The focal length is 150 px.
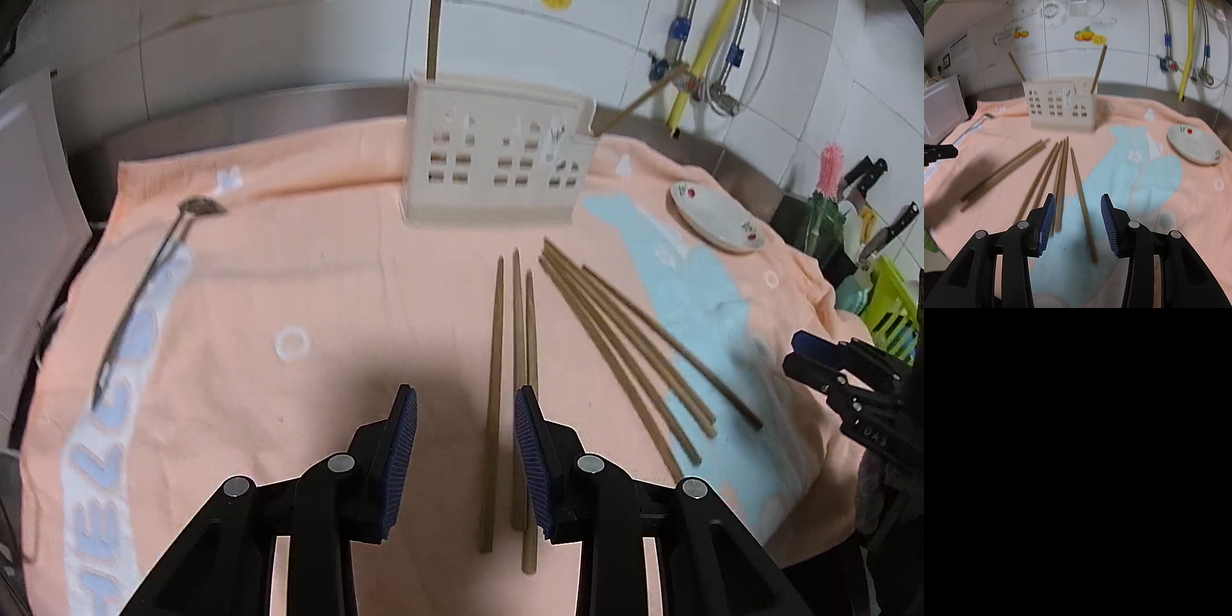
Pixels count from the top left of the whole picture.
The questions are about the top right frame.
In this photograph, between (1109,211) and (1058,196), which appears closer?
(1109,211)

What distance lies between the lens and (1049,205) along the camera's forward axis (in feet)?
0.31

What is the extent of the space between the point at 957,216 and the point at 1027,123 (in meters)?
0.35

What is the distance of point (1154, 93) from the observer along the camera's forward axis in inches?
15.19

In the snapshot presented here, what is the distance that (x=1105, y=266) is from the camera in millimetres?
138

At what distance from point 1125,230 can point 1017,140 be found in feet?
1.20

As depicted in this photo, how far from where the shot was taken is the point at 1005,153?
32.7 cm

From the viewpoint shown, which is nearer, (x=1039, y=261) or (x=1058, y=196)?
(x=1039, y=261)

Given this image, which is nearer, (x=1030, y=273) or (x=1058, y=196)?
(x=1030, y=273)

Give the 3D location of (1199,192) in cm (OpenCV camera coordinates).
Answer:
(23.8, 7.2, 20.5)

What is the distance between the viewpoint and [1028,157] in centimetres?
31.2

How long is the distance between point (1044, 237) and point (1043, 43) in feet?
1.75

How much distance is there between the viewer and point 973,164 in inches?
11.73

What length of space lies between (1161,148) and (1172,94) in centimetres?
20.1

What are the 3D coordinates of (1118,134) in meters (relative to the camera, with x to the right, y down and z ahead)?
(0.110, -0.053, 0.382)

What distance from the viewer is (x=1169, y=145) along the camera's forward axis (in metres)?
0.34

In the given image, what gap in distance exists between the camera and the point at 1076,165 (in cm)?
28.8

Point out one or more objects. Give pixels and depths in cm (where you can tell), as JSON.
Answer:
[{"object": "cream utensil holder", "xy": [1061, 106], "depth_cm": 35.1}, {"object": "white appliance", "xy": [935, 111]}, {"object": "metal spoon", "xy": [973, 125], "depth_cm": 44.3}, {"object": "white dish", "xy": [1195, 144], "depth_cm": 32.2}]
